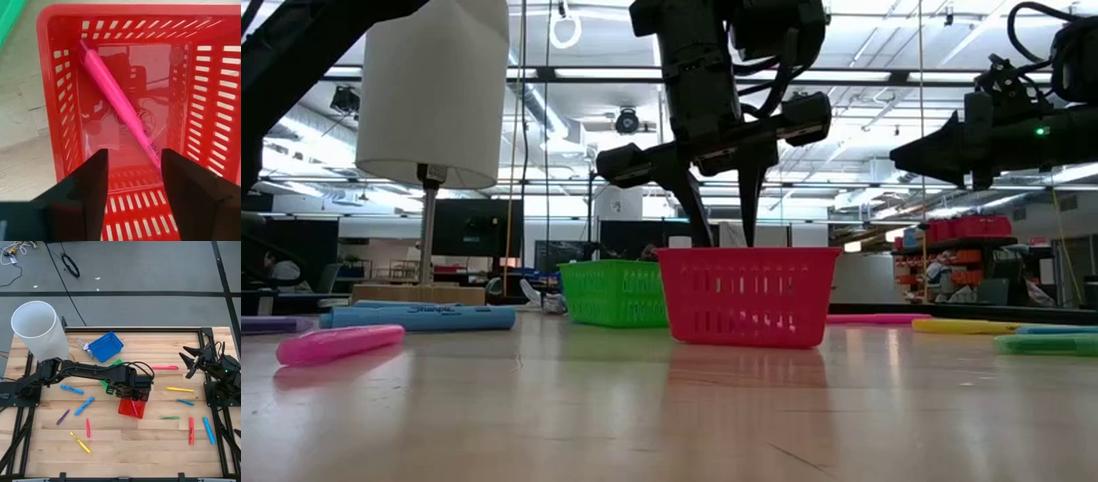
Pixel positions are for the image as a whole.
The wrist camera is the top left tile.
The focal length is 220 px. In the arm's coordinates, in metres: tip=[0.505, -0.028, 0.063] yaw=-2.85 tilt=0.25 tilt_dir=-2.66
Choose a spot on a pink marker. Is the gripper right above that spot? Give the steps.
Pink marker: pixel (115, 94)
Going straight down, the gripper lands at: (110, 123)
Error right in the image ≈ 0.000 m
Error up in the image ≈ 0.026 m
Image right, in the arm's axes = (cos(yaw), sin(yaw)) = (cos(-2.85), sin(-2.85)) = (-0.958, -0.287)
Image up, in the arm's axes = (-sin(yaw), cos(yaw)) = (0.287, -0.958)
Move = error right * image right + error up * image up = 0.000 * (-0.958, -0.287) + 0.026 * (0.287, -0.958) = (0.007, -0.025) m
Goal = tip + move = (0.505, -0.028) + (0.007, -0.025) = (0.512, -0.053) m
Length of the move = sqrt(0.007^2 + (-0.025)^2) = 0.026 m
Lined up (within 0.02 m)? 0.026 >= 0.02, so no
